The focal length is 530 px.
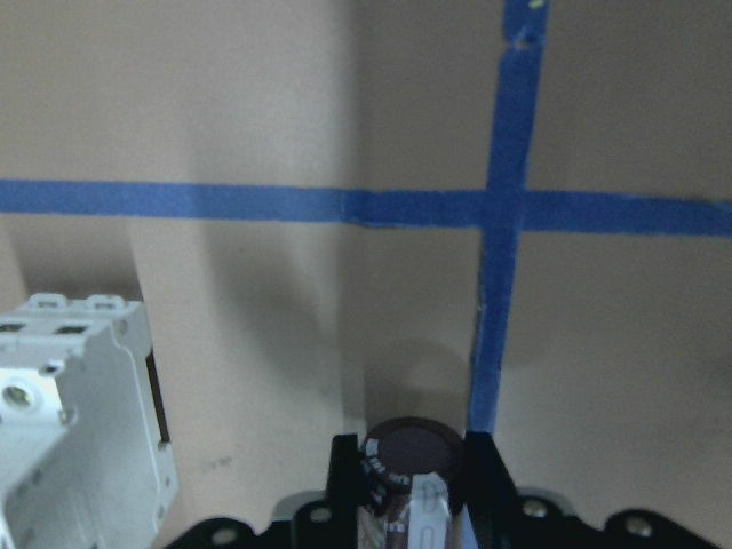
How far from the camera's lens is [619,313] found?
0.149 m

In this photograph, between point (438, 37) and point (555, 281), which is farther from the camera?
point (555, 281)

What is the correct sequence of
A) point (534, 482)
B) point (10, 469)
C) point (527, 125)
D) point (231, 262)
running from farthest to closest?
point (534, 482) → point (231, 262) → point (527, 125) → point (10, 469)

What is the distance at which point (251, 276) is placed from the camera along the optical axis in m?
0.154

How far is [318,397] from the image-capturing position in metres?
0.168

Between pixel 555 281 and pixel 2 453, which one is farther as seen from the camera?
pixel 555 281

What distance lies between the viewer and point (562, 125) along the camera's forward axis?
0.132m

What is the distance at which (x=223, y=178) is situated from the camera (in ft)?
0.473

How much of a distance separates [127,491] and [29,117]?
0.353 ft

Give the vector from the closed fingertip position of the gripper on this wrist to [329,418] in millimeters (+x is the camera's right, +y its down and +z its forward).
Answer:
(-25, -12, 10)

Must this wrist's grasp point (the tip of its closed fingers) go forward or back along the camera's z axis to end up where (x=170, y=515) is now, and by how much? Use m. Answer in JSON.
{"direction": "forward", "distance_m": 0.032}

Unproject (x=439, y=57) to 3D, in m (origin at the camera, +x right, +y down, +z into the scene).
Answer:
(0.017, -0.052, 0.128)

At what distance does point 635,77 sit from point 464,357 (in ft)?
0.284

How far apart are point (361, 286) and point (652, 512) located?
88mm

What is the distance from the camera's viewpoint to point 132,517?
0.154 meters

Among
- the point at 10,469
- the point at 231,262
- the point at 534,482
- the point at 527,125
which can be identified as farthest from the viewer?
the point at 534,482

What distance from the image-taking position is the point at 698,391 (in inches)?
6.15

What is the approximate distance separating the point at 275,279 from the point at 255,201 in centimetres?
2.3

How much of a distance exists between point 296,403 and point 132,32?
11.4cm

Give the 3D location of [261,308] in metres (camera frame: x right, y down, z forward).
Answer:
(-0.033, 0.010, 0.158)

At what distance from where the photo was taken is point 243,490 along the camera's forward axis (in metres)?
0.185

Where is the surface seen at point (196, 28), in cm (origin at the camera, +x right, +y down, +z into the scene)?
(-4.3, -6.1, 13.0)

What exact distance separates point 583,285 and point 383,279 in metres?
0.056

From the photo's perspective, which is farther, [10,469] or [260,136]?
[260,136]

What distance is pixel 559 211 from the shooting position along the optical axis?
0.458ft

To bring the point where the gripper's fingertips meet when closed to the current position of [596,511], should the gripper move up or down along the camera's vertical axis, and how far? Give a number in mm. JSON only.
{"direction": "down", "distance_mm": 21}

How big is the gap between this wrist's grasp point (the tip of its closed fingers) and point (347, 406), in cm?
2.7
